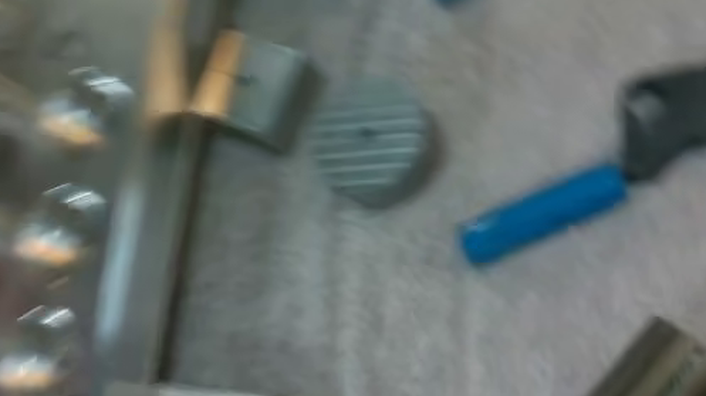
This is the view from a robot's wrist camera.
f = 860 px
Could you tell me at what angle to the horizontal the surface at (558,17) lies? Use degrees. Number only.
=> 0
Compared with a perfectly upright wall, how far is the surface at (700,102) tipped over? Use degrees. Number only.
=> 89
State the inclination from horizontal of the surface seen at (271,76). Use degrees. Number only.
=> 1
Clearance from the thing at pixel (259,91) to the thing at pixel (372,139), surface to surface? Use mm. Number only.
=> 19
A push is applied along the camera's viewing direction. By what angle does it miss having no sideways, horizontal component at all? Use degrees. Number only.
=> 28
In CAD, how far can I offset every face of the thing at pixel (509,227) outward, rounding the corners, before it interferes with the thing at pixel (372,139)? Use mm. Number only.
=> 30
